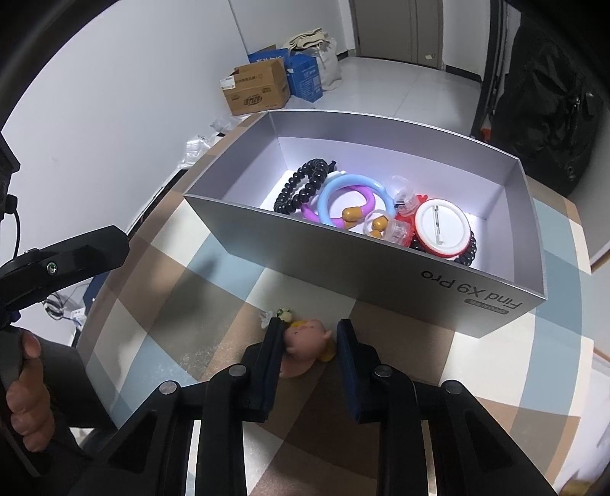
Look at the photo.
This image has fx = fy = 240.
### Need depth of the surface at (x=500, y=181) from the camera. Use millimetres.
About 112 millimetres from the camera.

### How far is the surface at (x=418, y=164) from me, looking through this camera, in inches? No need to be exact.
The depth is 6 inches.

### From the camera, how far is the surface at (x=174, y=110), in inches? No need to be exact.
Roughly 28 inches from the viewpoint.

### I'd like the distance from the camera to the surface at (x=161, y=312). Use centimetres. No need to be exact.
It's 15 centimetres away.

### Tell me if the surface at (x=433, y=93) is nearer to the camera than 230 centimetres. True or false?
True

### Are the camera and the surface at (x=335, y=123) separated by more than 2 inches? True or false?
True

